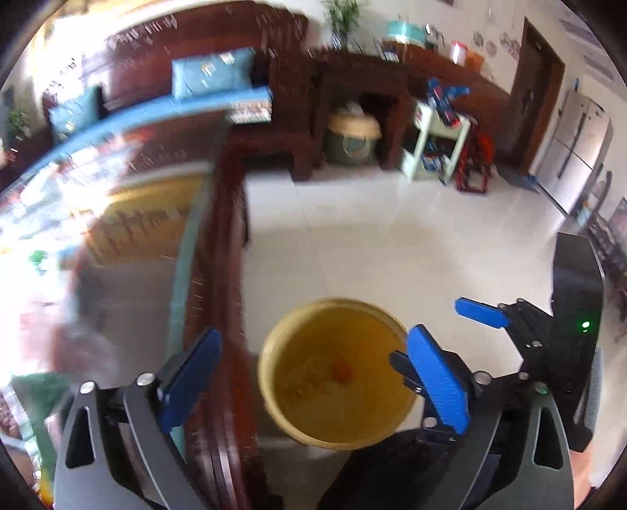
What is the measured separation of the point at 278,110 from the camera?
917 millimetres

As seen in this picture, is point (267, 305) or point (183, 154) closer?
point (183, 154)

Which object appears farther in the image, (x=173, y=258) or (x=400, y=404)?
(x=400, y=404)

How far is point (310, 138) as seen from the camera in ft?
3.407

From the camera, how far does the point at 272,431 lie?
19.65 inches

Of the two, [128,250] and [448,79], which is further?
[448,79]

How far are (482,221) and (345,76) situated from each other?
117.8 cm

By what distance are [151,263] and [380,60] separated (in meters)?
1.343

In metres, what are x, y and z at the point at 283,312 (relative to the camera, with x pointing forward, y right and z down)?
(0.729, -0.095, 0.156)

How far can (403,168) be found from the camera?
142.1cm

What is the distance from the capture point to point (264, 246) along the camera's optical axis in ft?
2.947

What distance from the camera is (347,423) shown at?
1.630 ft

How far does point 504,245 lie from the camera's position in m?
1.126

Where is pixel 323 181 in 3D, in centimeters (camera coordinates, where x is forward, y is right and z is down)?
(125.7, 4.5, -43.6)

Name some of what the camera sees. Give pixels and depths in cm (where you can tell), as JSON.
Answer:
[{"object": "glass-topped wooden table", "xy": [220, 275]}, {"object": "yellow bin", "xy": [333, 326], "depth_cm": 47.5}]

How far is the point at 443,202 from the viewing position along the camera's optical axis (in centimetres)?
129.9

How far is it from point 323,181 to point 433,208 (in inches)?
25.32

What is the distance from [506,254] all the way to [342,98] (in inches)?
52.21
